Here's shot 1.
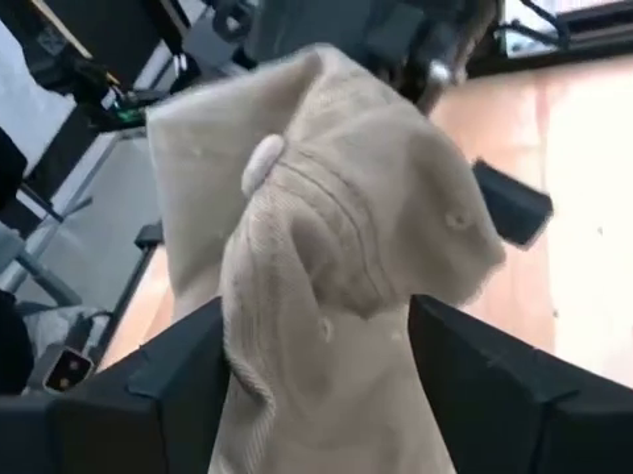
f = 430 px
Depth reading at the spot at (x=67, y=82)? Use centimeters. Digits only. 65.7
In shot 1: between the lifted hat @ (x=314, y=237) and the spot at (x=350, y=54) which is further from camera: spot at (x=350, y=54)
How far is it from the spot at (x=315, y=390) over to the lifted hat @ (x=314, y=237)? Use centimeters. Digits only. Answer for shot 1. 4.0
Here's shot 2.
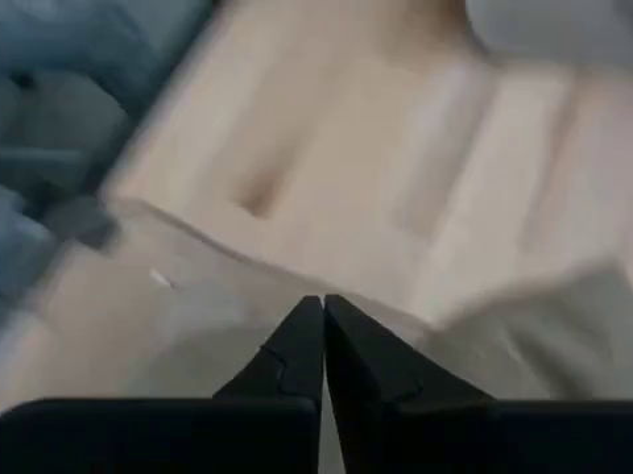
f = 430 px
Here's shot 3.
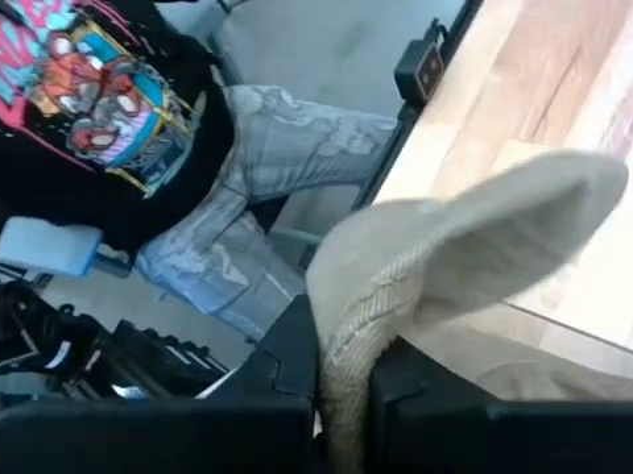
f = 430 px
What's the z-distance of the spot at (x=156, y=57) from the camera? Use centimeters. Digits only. 63.7
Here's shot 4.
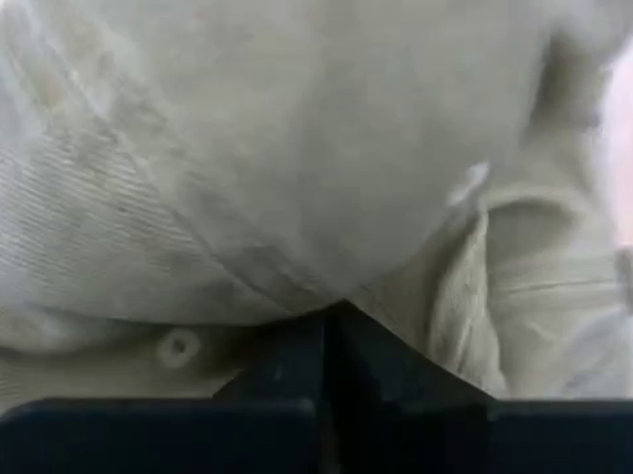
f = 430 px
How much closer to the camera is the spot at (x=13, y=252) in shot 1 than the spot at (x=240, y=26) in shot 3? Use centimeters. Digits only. 140.8
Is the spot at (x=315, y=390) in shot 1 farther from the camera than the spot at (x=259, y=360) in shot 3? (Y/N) Y
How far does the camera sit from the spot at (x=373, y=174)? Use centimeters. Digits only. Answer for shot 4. 10.2
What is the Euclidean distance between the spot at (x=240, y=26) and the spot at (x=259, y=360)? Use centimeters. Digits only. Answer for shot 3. 244.6
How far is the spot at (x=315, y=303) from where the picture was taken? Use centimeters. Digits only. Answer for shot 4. 9.5
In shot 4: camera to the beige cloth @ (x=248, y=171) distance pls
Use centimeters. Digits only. 9.4
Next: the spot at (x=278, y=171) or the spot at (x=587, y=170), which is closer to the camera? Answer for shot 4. spot at (x=278, y=171)
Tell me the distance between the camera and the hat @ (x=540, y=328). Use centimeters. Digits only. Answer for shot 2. 24.2
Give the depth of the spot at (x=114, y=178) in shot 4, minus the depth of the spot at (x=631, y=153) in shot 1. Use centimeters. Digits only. -30.8
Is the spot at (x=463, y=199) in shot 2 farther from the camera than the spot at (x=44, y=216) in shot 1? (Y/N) N
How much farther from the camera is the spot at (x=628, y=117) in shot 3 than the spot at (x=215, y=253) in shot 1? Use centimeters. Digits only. 25.9
